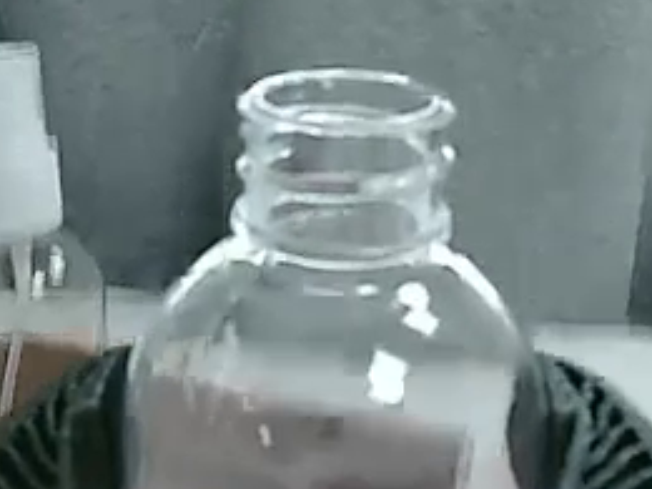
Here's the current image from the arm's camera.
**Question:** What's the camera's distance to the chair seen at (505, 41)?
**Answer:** 17.6 inches

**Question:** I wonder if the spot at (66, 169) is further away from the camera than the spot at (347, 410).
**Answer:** yes

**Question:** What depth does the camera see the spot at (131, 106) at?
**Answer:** 19.9 inches

